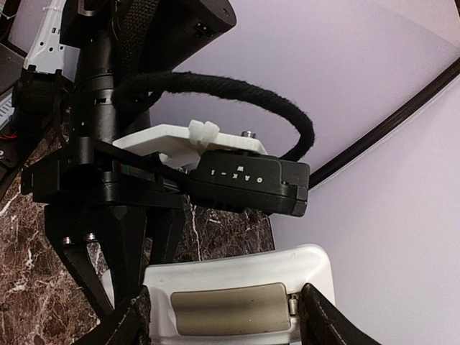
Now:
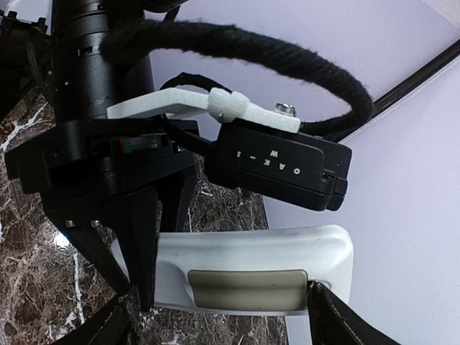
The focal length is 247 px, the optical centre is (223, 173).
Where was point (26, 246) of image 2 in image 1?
[53, 271]
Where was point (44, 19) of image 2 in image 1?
[61, 70]
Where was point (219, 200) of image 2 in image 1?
[227, 227]
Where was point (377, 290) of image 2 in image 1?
[375, 310]
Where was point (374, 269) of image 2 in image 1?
[373, 291]
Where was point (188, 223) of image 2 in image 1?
[197, 249]
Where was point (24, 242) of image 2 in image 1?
[51, 268]
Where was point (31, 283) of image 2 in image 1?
[58, 303]
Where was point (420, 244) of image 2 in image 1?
[418, 267]
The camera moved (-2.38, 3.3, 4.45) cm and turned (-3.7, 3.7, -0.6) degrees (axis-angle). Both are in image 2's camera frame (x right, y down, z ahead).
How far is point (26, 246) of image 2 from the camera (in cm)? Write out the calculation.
Same point in image 1: (53, 271)
Lens distortion: too large to triangulate
Depth by eye ~ 23.5 cm
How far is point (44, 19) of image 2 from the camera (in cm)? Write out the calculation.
Same point in image 1: (61, 70)
Lens distortion: too large to triangulate
Depth by eye ~ 23.2 cm
